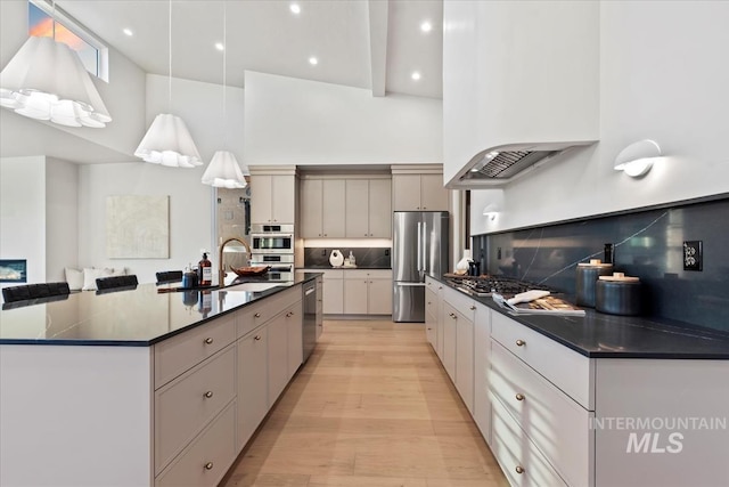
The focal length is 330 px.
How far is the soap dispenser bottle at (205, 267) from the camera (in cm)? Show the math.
Endpoints: (204, 252), (205, 286)
Physical size ≈ 25.4 cm
Size in the image = √((205 - 204)² + (286 - 252)²) = 34 px
Depth = focal length × physical size / size in the image = 330 × 25.4 / 34 = 246.5 cm
